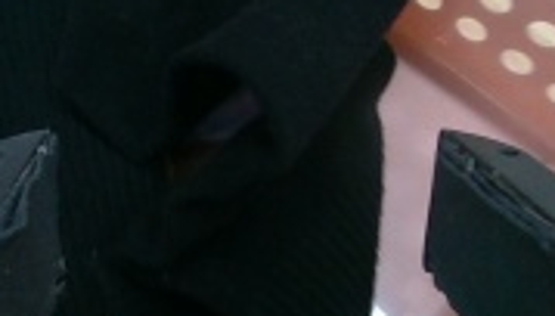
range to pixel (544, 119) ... 20.2 centimeters.
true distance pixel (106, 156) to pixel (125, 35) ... 3.4 centimeters.
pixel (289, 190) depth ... 17.8 centimeters.
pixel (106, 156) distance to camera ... 17.8 centimeters.
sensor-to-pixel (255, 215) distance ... 17.4 centimeters.
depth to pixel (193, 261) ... 16.9 centimeters.
